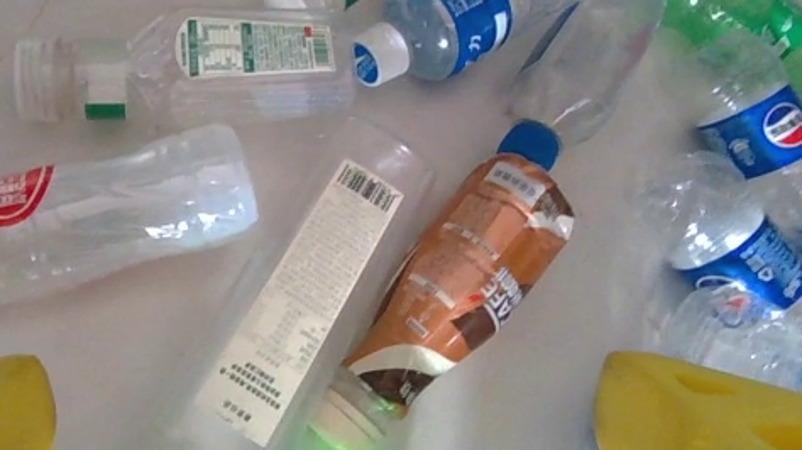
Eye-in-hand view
The scattered plastic bottles @ (109, 227) sits 7.9 in from the gripper's fingertips.
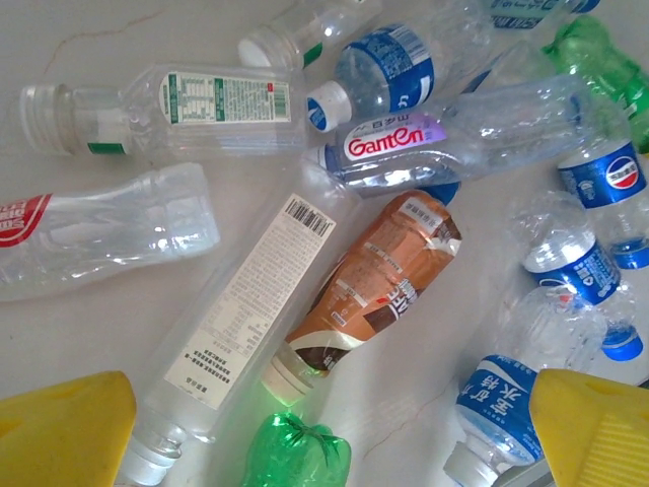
The blue-label bottle @ (614, 172) sits 13.8 in from the gripper's fingertips.
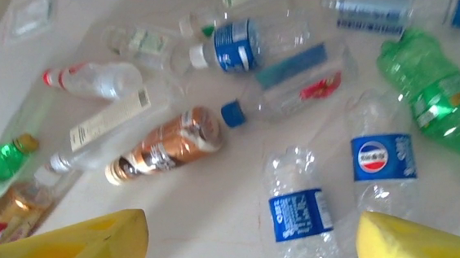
The brown bottle @ (164, 146) sits 11.6 in from the gripper's fingertips.
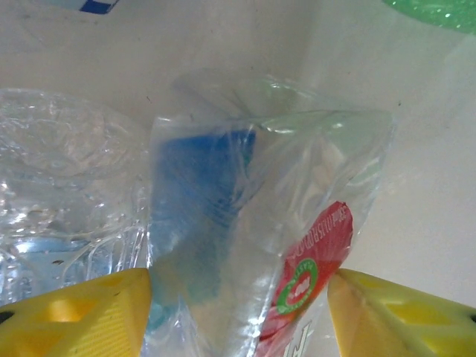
The blue cap @ (199, 182) sits 1.4 in from the gripper's fingertips.
